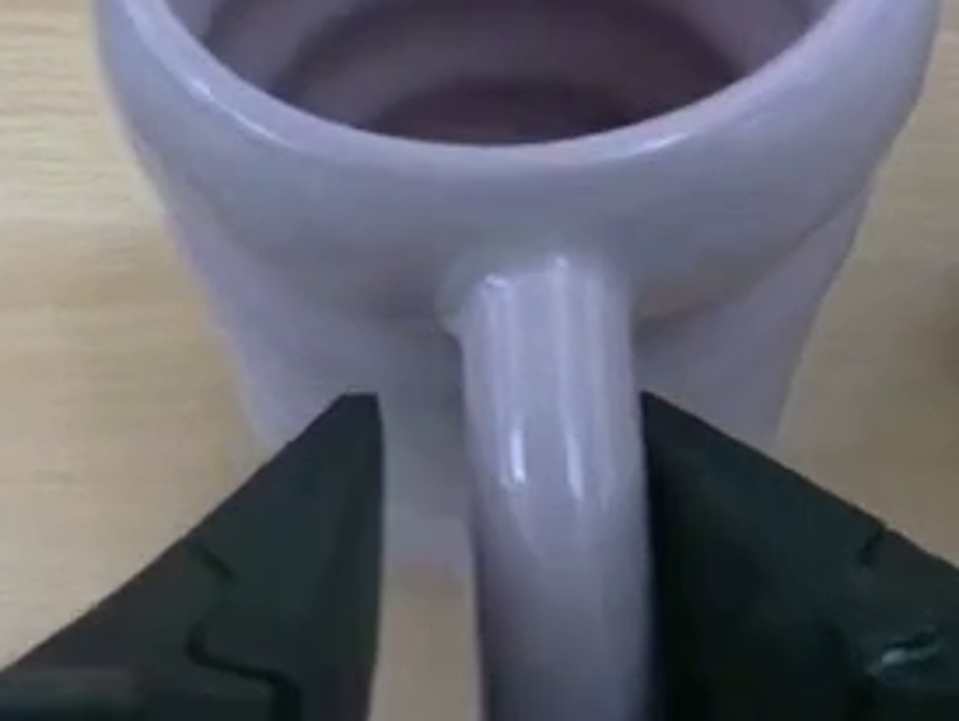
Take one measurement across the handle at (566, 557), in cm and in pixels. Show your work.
True size ≈ 1.2 cm
Edges: (478, 564), (649, 551)
Size in pixels = √((649 − 478)² + (564 − 551)²) = 171 px
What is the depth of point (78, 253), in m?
0.222
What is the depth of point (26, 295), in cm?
21.8
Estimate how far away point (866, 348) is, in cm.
19.5
